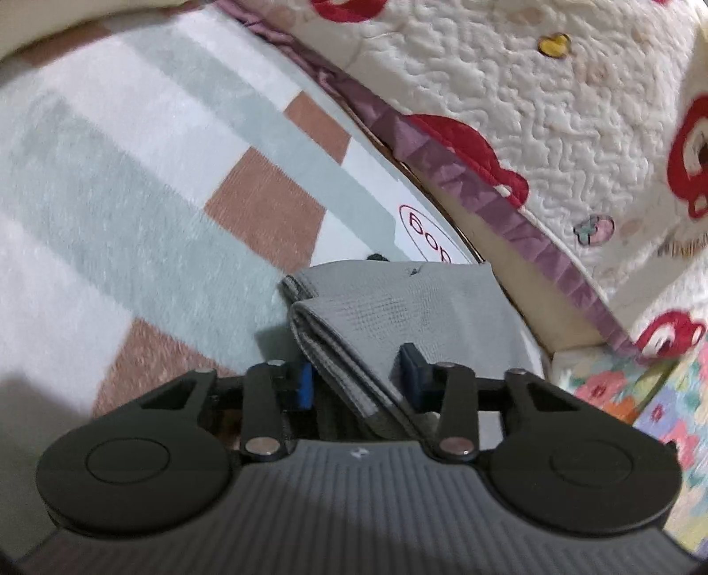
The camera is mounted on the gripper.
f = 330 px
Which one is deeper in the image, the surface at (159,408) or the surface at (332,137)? The surface at (332,137)
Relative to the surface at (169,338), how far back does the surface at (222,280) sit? Approx. 3.0 cm
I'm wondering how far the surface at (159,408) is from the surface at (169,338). Approx. 4.3 cm
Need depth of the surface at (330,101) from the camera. Approx. 30.8 cm
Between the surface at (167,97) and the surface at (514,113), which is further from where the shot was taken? The surface at (514,113)
